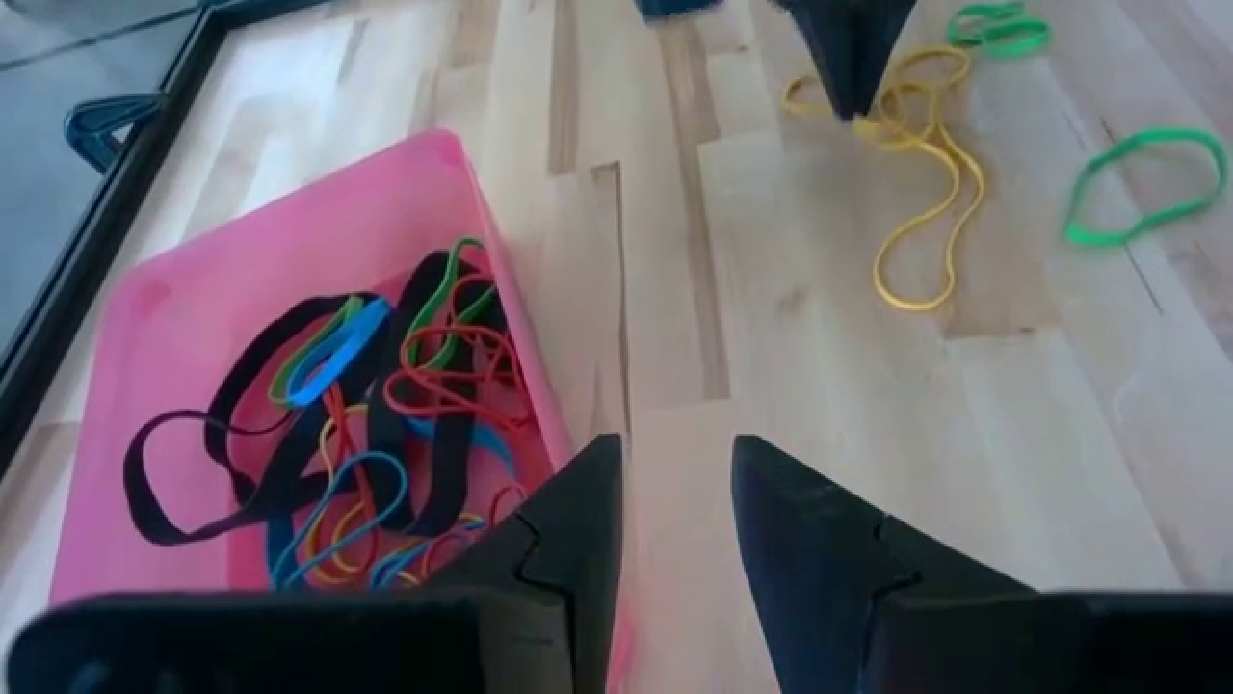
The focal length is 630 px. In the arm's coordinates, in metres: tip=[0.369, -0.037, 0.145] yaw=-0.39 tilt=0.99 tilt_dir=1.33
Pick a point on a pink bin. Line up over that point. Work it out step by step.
Pink bin: at (336, 240)
Where the gripper would land: (737, 633)
Error right in the picture ≈ -0.187 m
Error up in the picture ≈ 0.192 m
Picture right, in the arm's axes = (cos(yaw), sin(yaw)) = (cos(-0.39), sin(-0.39)) = (0.925, -0.380)
Picture up, in the arm's axes = (-sin(yaw), cos(yaw)) = (0.380, 0.925)
Move = error right × picture right + error up × picture up = -0.187 × (0.925, -0.380) + 0.192 × (0.380, 0.925) = (-0.100, 0.249) m
New position = tip + move = (0.369, -0.037) + (-0.100, 0.249) = (0.269, 0.212) m
Length of the move = √((-0.100)² + 0.249²) = 0.268 m
Lined up already (within 0.02 m)? 0.268 ≥ 0.02, so no
